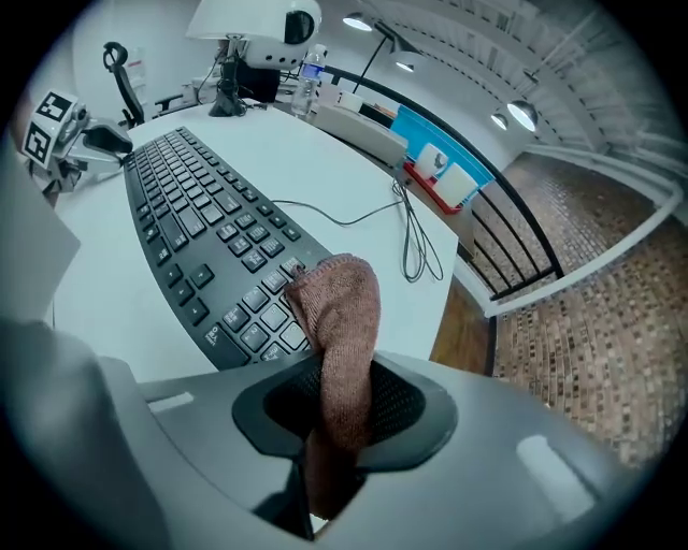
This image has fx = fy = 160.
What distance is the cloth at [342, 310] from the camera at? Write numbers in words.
ten centimetres
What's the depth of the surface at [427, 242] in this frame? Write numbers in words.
twenty-six centimetres
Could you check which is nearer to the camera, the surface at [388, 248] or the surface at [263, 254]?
the surface at [263, 254]
